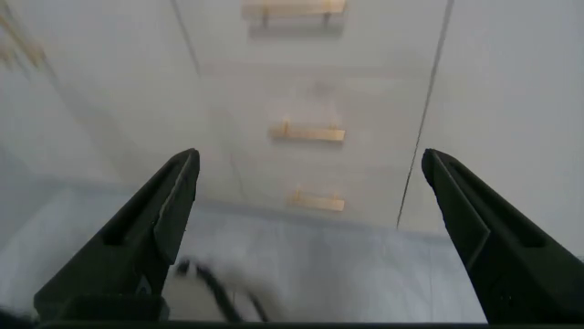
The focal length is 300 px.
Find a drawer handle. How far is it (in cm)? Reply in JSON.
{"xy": [317, 202], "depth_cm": 70.6}
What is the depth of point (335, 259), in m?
0.809
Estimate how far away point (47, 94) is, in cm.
69.2
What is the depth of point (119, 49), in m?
0.538
